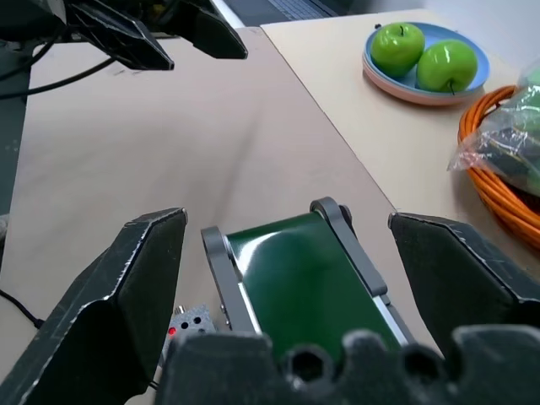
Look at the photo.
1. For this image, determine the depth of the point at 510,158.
Estimated at 0.303 m.
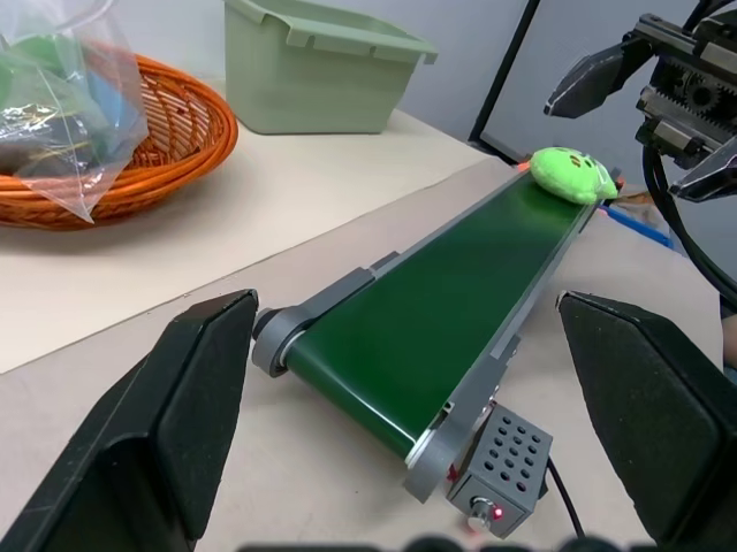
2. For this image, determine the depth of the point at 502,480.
Estimated at 0.235 m.
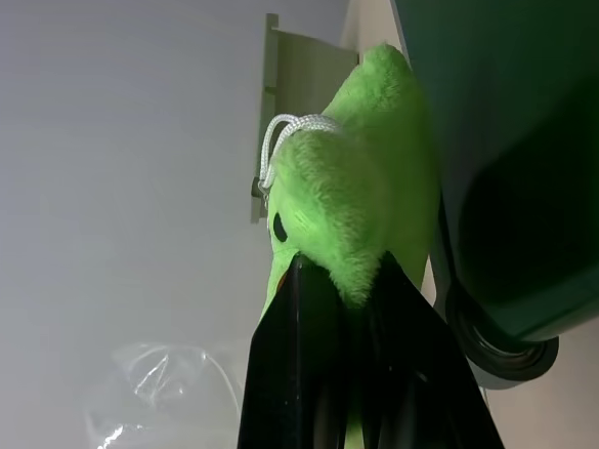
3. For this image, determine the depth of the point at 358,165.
Estimated at 0.077 m.
